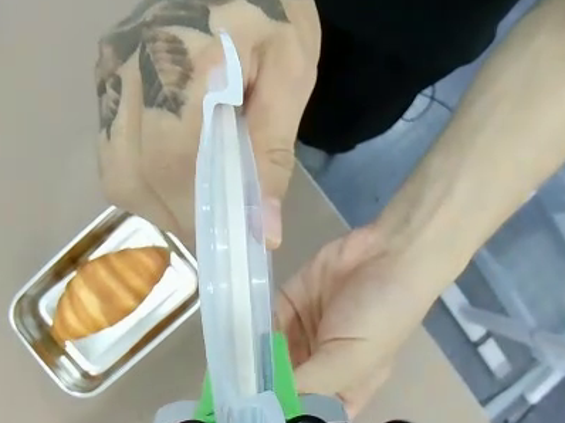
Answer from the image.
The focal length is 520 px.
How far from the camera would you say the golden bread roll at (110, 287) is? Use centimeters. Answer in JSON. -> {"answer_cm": 48.9}
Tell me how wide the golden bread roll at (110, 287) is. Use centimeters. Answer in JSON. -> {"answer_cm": 6.5}
